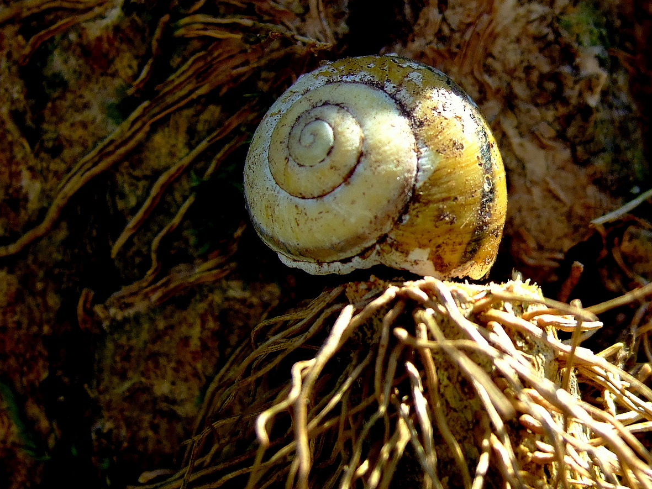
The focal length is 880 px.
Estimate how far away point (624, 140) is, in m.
0.091
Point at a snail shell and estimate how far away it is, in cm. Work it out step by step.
Pixel: (376, 172)
Edges: (250, 148), (505, 198)
Size in pixels = √((505 - 250)² + (198 - 148)²) = 260 px
True size ≈ 2.2 cm
Distance from the camera = focal length · true size / size in pixels = 880 · 2.2 / 260 = 7.4 cm
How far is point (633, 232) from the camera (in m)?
0.089
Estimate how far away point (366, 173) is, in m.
0.072
